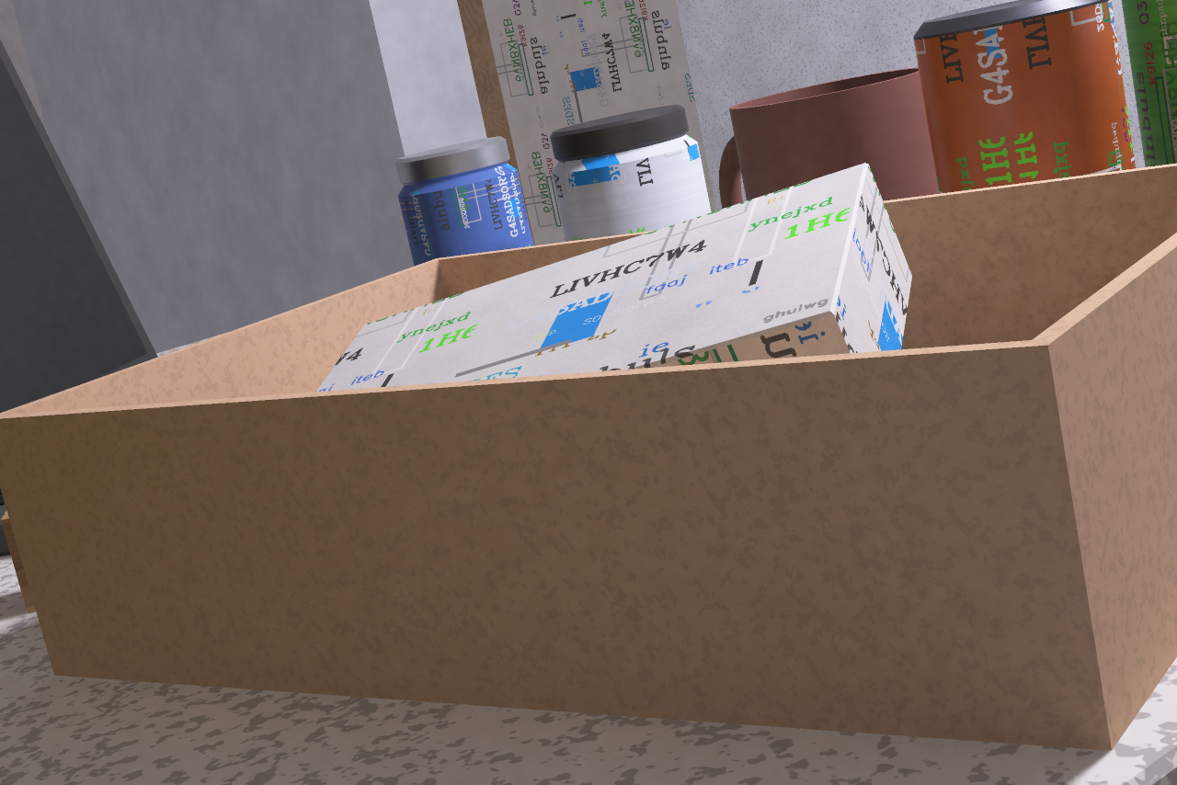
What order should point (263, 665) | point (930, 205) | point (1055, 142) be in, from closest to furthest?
point (263, 665) → point (930, 205) → point (1055, 142)

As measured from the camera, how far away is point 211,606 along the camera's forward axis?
43.3 centimetres

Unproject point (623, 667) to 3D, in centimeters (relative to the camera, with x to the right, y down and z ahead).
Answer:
(0.7, 5.8, 36.3)

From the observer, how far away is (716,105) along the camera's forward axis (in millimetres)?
1399

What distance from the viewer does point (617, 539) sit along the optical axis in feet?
1.162

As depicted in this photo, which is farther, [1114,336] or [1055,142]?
[1055,142]

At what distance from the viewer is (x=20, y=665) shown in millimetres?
496

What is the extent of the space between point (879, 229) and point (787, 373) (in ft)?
0.444

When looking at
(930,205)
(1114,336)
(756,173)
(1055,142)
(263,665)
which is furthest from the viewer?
(756,173)

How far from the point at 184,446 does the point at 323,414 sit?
0.163ft

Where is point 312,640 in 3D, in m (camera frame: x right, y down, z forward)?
(-0.067, 0.060, 0.416)

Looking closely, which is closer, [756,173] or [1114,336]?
[1114,336]

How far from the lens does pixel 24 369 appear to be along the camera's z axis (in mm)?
857

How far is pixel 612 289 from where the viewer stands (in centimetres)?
45.0

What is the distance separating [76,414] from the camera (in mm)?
442

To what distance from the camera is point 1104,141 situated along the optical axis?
56.4cm

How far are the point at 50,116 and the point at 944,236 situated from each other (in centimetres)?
201.6

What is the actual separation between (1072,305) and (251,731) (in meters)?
0.257

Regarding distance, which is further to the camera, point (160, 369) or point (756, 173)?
point (756, 173)

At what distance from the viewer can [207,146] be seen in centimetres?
198.3

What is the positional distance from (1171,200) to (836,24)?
0.839 m

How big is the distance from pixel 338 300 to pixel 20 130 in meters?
0.437

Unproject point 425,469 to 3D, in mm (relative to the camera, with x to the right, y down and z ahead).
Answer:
(-36, 17, 379)
